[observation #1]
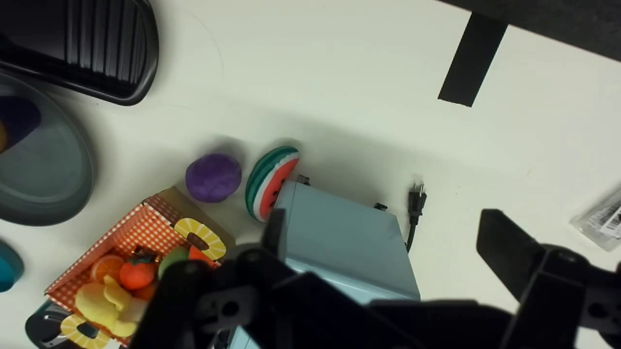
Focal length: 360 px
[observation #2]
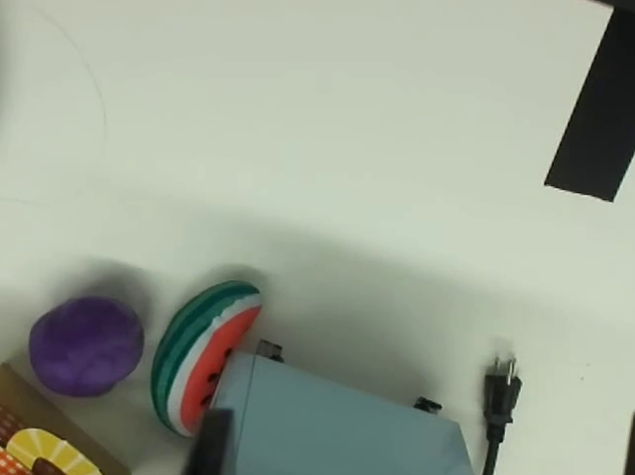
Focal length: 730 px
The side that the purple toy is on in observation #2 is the left.
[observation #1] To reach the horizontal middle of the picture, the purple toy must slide right.
